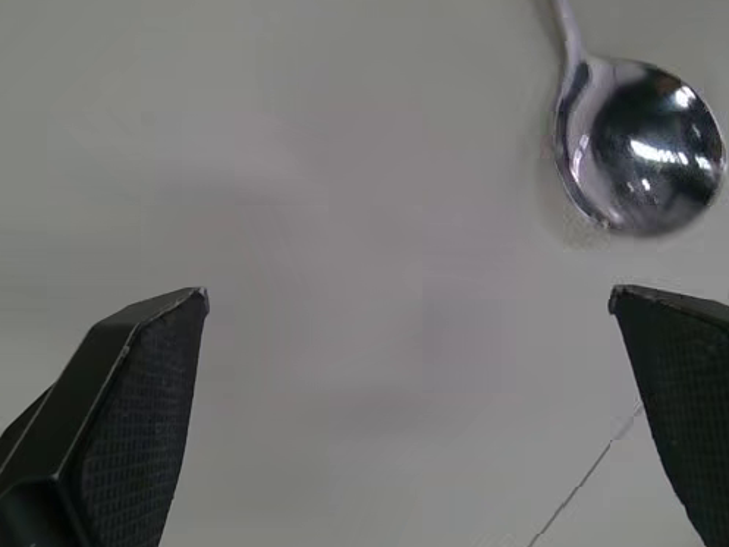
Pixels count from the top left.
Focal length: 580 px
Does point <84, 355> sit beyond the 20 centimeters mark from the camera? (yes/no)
No

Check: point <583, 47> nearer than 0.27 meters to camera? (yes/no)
Yes

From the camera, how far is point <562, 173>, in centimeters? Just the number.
16.8

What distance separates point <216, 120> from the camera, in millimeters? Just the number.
123

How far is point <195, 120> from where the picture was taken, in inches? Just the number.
4.8

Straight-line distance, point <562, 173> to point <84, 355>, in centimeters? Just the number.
13.9

